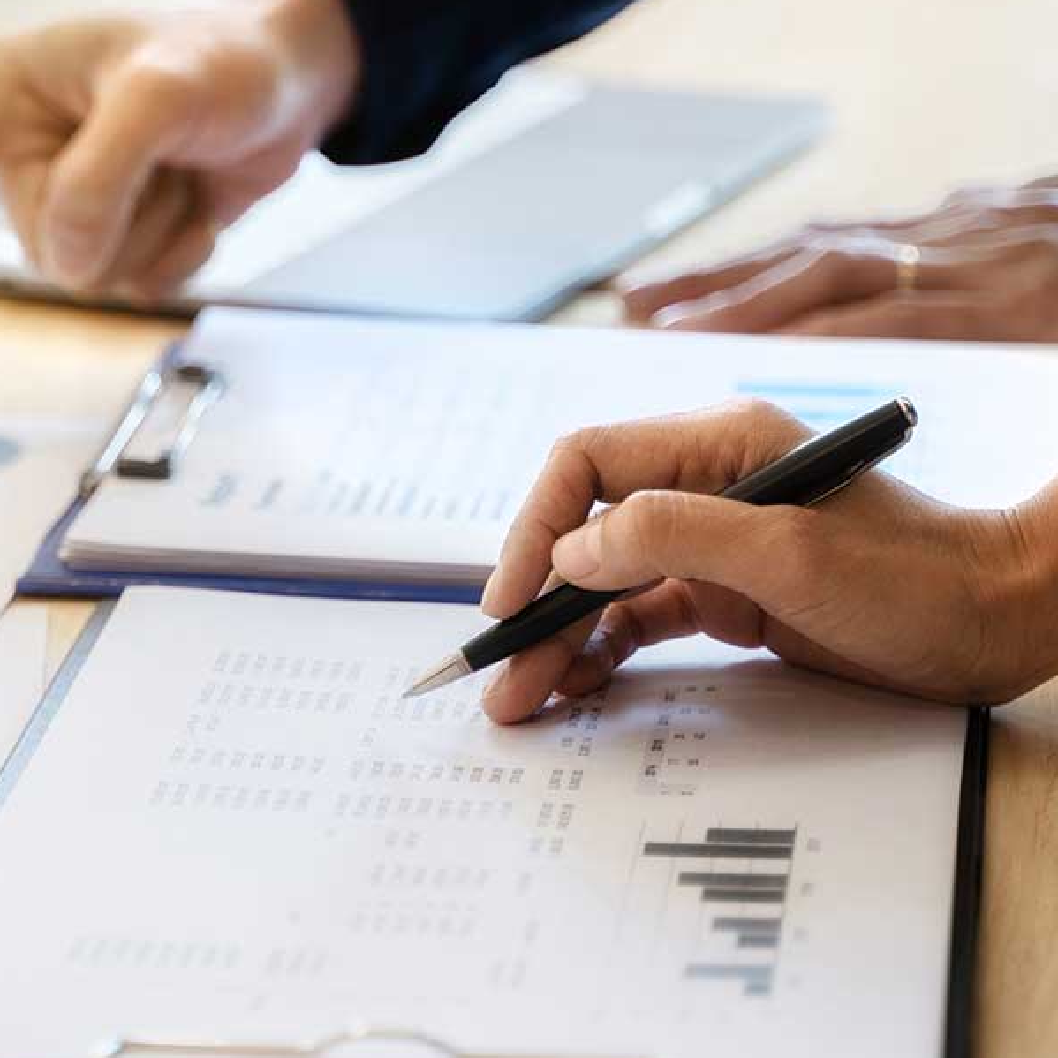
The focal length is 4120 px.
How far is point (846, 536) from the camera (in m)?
0.912
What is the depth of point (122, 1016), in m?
0.812
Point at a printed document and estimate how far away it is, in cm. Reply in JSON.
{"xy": [449, 866], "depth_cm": 85.4}
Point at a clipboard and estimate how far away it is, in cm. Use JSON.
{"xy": [166, 447], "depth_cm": 107.7}
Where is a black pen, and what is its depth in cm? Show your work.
Location: (755, 488)
Edges: (403, 696), (914, 408)
Apparent span = √((914 − 403)² + (696 − 408)²) = 587 px
Actual span ≈ 13.0 cm
Depth = focal length × actual span / apparent span = 4120 × 13.0 / 587 = 91.2 cm
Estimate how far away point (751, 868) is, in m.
0.850
